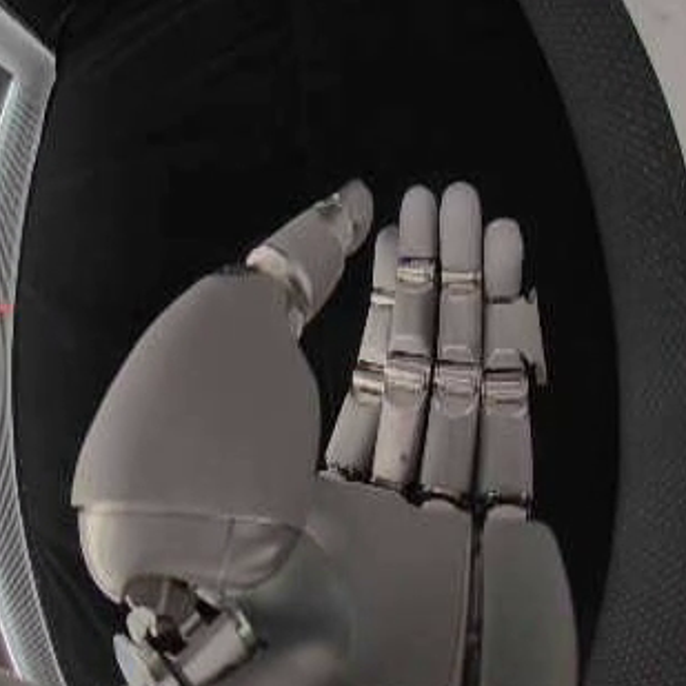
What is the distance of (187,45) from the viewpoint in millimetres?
689

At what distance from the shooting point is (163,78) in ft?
2.288

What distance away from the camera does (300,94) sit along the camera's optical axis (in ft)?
2.023

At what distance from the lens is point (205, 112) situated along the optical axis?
0.666 meters

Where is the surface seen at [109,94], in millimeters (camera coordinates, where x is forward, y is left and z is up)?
(727, 841, 713)

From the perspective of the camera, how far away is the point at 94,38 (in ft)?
2.453

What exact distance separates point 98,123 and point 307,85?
2.624ft

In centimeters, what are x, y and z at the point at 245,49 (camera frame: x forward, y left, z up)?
(65.1, 26.2, 65.6)

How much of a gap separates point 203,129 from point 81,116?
0.681m

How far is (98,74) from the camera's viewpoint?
0.740 metres

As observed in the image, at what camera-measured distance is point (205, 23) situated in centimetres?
67.8

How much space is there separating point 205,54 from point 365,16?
490mm

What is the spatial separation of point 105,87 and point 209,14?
0.479m

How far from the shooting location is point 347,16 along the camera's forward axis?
1.960 ft

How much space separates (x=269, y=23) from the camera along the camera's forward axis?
64.0cm

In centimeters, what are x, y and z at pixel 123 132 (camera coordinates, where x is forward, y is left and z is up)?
(70.5, 70.4, 53.5)
